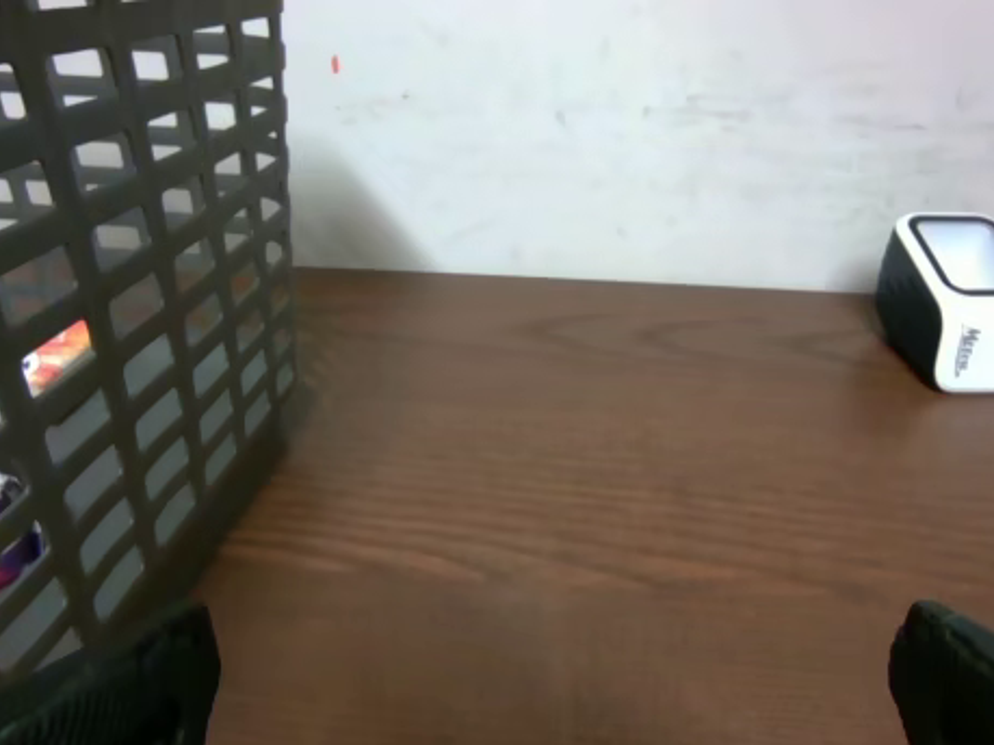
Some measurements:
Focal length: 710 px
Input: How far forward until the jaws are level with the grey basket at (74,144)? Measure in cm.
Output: 13 cm.
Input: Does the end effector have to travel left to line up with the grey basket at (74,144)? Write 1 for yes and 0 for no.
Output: 1
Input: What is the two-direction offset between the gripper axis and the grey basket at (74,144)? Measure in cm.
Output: Left: 13 cm, up: 5 cm.
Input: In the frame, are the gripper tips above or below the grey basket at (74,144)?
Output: Below.
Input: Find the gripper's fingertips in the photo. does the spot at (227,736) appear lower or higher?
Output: Lower.
